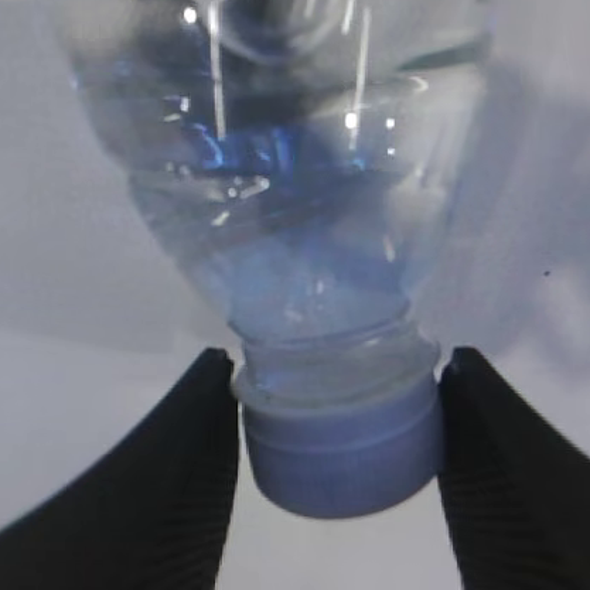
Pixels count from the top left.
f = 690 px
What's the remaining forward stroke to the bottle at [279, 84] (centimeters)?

~2.5 cm.

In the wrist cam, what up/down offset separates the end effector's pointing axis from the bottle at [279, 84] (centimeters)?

Up: 4.5 cm.

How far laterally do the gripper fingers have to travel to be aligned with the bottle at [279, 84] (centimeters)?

Left: 0.9 cm.

